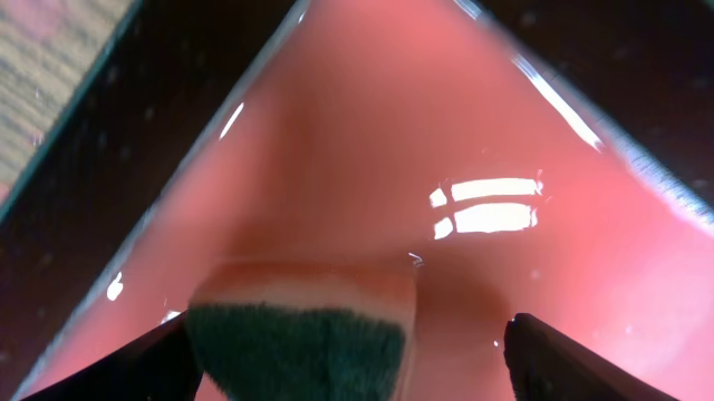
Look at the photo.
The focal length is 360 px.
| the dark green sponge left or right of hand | left |
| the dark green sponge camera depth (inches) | 3.2 |
